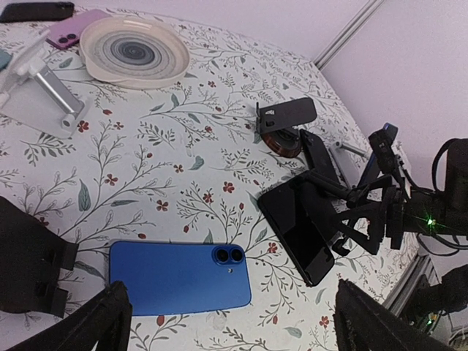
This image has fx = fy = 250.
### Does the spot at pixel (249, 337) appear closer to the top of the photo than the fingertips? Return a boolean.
false

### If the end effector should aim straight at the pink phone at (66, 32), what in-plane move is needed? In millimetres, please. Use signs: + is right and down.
-271, -163

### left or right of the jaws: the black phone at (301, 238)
right

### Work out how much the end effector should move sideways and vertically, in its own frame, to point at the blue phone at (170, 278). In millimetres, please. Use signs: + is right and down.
-60, 99

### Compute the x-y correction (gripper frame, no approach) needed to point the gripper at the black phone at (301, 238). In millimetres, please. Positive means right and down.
96, 136

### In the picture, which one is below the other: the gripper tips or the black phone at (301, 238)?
the gripper tips

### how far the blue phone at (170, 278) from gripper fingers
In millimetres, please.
147

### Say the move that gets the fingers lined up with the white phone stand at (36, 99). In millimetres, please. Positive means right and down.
-241, -68

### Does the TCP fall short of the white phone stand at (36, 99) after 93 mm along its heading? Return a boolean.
true

